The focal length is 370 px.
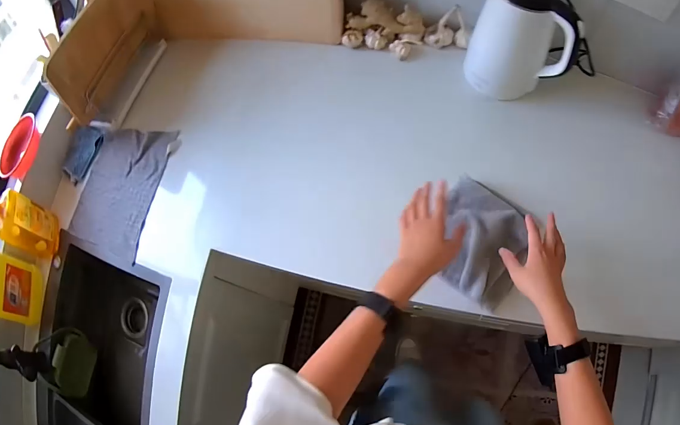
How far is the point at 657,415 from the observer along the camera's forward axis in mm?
885

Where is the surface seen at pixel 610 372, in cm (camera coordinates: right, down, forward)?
(100.0, 64.0, 104.1)

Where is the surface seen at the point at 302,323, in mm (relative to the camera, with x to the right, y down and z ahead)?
(-156, 408, 1347)

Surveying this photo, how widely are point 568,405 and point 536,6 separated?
1.899 ft

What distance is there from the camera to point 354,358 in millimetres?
380

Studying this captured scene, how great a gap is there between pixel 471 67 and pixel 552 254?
1.377ft

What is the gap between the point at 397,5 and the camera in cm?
68.2

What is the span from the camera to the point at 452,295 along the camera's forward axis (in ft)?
1.797

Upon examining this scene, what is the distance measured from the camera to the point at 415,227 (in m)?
0.492

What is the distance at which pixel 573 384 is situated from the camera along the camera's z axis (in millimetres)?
317

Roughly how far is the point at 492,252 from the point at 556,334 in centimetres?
20.7

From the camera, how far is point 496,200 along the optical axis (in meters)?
0.563

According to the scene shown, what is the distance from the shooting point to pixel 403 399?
58.3cm

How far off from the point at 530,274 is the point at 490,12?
0.445 meters

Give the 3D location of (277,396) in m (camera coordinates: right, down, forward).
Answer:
(-0.066, 0.164, 0.306)

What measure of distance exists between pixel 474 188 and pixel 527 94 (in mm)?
278

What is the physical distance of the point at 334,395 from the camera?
1.191 ft
